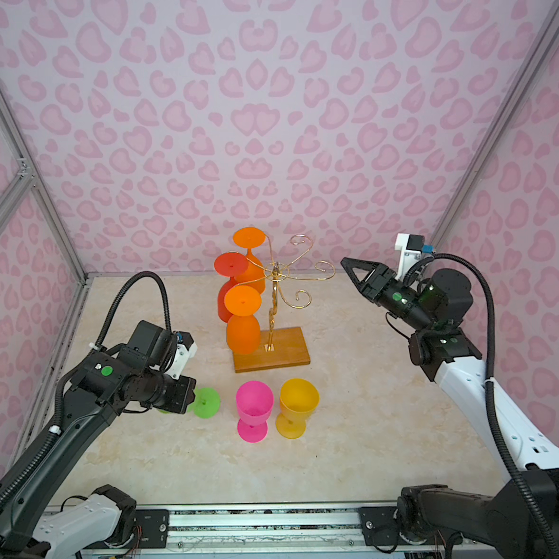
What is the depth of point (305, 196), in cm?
104.7
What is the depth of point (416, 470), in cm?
83.1
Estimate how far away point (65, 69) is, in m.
0.80
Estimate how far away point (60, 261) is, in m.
1.15
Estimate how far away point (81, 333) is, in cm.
108.1
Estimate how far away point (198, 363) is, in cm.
100.9
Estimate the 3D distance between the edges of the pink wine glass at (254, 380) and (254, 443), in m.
0.19
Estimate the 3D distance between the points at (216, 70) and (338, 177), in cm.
42.5
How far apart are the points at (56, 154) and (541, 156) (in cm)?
116.0
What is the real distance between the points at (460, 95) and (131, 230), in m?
0.94
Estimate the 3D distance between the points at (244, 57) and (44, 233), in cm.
72.7
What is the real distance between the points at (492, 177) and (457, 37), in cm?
35.3
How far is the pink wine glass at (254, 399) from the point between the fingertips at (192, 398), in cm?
16.2
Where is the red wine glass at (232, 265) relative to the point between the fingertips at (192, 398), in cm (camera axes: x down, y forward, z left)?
-27.8, 4.6, -8.3
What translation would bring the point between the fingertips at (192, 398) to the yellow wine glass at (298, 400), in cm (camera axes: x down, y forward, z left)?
3.1, 9.7, -23.7
